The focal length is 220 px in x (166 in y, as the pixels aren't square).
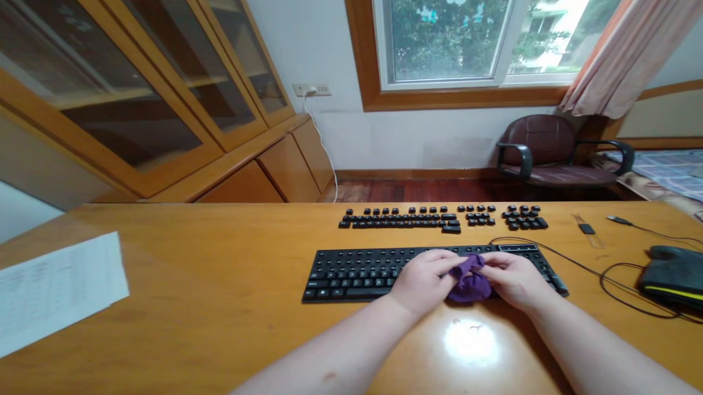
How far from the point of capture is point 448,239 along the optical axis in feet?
1.412

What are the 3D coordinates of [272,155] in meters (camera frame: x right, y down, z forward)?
(-0.377, -0.276, 1.199)

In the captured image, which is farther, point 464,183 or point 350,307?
point 464,183

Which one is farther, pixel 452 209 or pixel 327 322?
pixel 452 209

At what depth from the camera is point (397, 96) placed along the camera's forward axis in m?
1.442

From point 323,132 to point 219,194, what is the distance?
42.68 inches

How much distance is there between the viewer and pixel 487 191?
1608 mm

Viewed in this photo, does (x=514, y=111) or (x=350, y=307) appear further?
(x=514, y=111)

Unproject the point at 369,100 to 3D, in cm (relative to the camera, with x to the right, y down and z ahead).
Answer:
(12.8, -84.2, 148.1)

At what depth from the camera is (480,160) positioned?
5.263ft

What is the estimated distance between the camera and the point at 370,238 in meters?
0.469

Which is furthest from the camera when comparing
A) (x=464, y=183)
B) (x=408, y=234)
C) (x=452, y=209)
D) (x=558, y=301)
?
(x=464, y=183)

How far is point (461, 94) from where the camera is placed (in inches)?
53.32

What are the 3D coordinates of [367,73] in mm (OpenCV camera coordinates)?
(107, -1001, 1384)

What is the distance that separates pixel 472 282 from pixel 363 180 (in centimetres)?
174.2

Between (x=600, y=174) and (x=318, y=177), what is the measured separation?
1833 mm

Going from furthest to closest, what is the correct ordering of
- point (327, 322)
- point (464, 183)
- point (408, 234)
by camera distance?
point (464, 183)
point (408, 234)
point (327, 322)

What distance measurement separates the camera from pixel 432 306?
0.835 ft

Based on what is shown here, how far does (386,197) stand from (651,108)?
67.79 inches

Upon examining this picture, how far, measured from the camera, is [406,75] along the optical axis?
53.65 inches

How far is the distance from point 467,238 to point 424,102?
1.438 meters

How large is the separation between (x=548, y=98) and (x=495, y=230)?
152.5 centimetres

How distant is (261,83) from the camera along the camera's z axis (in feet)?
5.184
